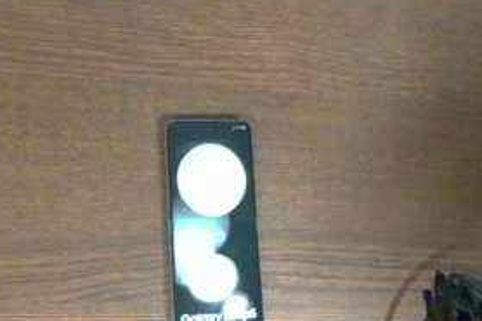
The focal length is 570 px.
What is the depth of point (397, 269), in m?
0.475
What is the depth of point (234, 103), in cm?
47.4
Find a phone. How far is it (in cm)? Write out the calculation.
Location: (210, 177)
Edges: (171, 229), (256, 226)
Size in pixels = sqrt((256 - 171)**2 + (229 - 226)**2) = 85 px
True size ~ 6.9 cm
Depth = focal length * true size / size in pixels = 570 * 6.9 / 85 = 46.3 cm
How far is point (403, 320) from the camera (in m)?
0.465
